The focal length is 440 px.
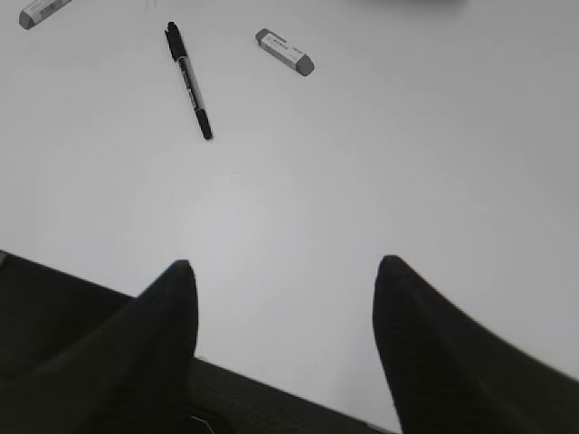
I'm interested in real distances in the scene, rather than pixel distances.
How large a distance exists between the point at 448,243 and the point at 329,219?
0.094 m

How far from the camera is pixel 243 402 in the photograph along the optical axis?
91.1cm

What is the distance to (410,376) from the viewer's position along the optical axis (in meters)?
0.094

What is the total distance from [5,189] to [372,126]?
316mm

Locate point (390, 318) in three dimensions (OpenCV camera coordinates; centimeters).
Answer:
(2.4, 2.8, 10.6)

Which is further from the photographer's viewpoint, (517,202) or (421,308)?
(517,202)

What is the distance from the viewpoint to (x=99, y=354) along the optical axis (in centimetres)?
7.6

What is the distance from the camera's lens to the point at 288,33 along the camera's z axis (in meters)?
0.443

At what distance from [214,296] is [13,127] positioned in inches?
9.59

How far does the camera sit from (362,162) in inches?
14.96

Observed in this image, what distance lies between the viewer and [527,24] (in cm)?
44.2

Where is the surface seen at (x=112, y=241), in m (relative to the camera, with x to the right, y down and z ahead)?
(-0.141, 0.033, 0.352)

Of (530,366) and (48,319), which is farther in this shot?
(48,319)

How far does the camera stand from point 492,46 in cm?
43.1

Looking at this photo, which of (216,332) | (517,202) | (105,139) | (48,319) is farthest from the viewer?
(48,319)

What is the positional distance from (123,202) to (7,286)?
0.877m

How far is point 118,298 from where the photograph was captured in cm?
33.8
